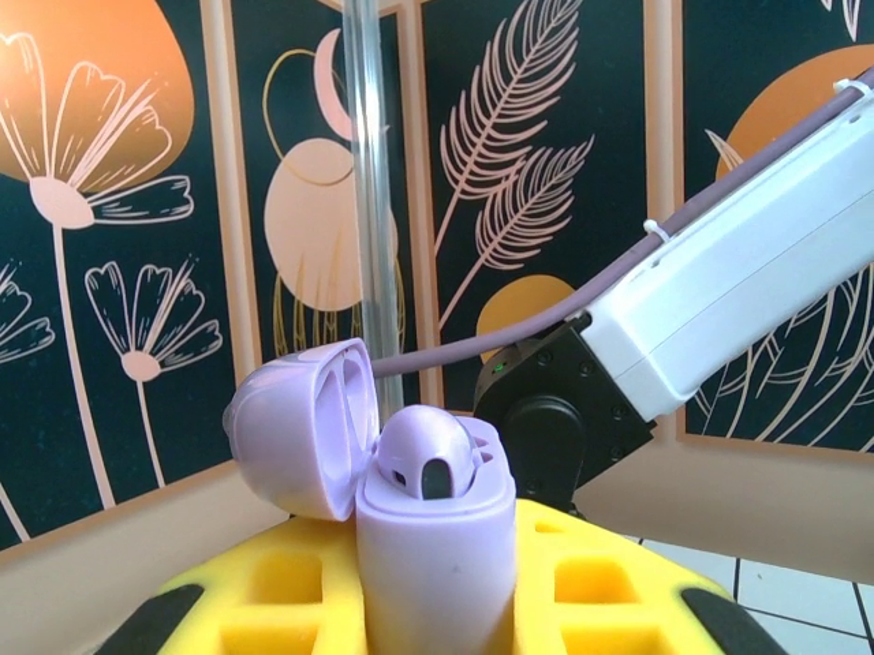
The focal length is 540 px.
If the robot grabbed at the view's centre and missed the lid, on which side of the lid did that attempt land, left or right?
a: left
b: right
b
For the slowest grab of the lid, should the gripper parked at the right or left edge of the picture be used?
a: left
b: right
b
